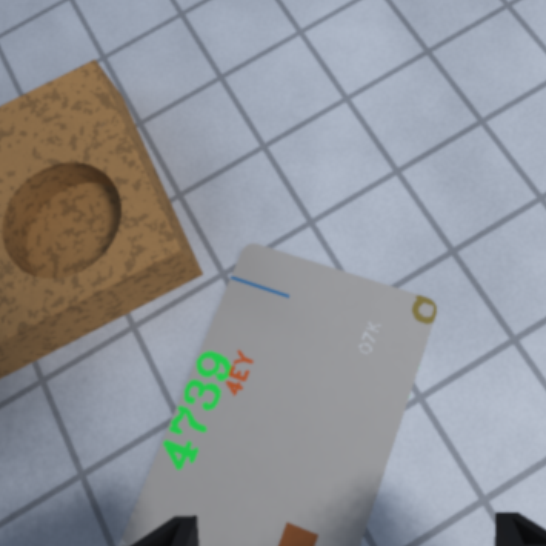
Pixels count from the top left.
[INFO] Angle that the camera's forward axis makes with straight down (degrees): 21
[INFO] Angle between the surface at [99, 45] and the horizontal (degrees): 0
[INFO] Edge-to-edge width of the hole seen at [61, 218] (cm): 3
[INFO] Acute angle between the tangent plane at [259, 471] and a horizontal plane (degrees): 0
